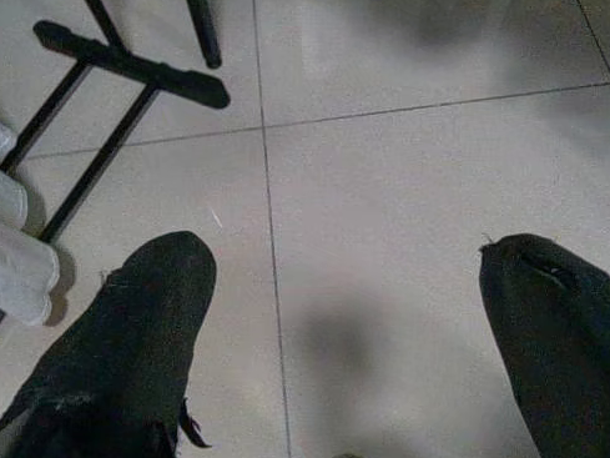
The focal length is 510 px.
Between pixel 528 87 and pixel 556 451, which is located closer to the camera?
pixel 556 451

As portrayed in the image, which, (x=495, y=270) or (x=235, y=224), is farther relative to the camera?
(x=235, y=224)

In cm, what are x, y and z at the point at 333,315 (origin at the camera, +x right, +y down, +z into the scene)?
(3.9, 11.7, 68.9)

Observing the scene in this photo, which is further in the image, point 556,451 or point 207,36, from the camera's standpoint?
point 207,36

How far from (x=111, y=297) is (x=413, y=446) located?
0.62 metres

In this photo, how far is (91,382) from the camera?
6.1 centimetres

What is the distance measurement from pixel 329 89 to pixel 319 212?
22.3cm

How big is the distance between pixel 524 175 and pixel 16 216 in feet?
2.41

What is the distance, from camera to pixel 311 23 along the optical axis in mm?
887

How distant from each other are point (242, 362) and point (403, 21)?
2.059 ft

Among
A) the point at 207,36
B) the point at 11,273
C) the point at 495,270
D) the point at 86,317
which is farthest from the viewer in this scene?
the point at 207,36

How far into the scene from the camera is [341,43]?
2.841 feet

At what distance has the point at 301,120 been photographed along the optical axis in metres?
0.81

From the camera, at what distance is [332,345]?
674 mm

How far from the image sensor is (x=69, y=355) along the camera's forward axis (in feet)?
0.21

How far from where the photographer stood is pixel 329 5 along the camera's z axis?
898 mm

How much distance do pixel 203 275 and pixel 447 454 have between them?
0.61 m

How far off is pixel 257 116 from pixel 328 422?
1.557ft

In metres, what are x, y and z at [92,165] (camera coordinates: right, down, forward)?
(-0.332, -0.100, 0.795)

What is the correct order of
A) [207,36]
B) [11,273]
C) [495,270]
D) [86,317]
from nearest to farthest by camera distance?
[86,317] < [495,270] < [11,273] < [207,36]

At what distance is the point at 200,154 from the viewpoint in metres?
0.80

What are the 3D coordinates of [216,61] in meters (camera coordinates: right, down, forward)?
(-0.149, -0.282, 0.853)

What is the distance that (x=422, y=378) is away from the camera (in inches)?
25.53
